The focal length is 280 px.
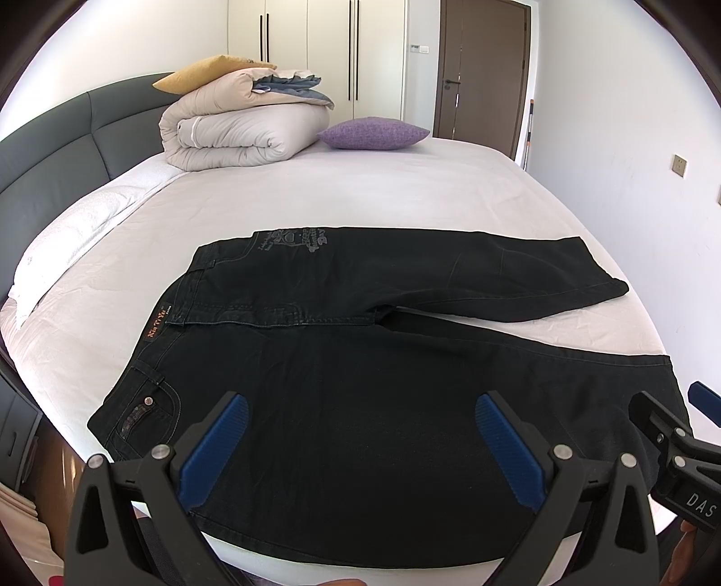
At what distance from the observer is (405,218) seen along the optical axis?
0.594 meters

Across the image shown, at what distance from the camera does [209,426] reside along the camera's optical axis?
0.082 meters

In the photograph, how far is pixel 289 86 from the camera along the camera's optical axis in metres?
1.006

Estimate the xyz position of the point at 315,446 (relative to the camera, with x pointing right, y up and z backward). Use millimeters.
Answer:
(-42, -126, -235)

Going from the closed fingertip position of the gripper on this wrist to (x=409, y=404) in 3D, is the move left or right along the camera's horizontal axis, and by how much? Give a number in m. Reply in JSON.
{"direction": "right", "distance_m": 0.050}

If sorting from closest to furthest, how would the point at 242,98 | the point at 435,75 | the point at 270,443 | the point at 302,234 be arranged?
1. the point at 270,443
2. the point at 302,234
3. the point at 242,98
4. the point at 435,75

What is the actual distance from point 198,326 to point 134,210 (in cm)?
98.3

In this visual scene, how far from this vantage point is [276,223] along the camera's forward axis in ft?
1.948

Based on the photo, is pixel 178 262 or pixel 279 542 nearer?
pixel 279 542

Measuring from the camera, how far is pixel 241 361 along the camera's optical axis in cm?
30.3

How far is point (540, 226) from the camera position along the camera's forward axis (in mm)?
591

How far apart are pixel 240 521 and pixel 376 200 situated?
697 millimetres

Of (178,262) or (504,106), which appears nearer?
(178,262)

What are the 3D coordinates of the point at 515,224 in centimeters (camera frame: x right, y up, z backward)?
(38.0, 21.2, -58.6)

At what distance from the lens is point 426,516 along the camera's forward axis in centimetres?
18.4

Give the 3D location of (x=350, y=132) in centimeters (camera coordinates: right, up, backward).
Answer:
(-4.8, 81.9, -109.8)

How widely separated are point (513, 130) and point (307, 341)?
3773mm

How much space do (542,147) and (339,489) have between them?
347.9 centimetres

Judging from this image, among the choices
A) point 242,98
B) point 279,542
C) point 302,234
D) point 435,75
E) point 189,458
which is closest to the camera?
point 189,458

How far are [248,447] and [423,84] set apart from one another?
140.17 inches

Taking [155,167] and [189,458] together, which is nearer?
[189,458]

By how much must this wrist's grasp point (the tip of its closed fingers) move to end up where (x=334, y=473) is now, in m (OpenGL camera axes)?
(-0.023, -0.110, -0.086)

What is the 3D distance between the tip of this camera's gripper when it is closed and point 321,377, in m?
0.168

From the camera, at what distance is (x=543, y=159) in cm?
224.4

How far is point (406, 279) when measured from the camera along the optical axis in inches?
15.73

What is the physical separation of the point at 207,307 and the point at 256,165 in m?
0.956

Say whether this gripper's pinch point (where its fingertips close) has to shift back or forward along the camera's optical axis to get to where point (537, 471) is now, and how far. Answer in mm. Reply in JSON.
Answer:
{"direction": "back", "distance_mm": 70}
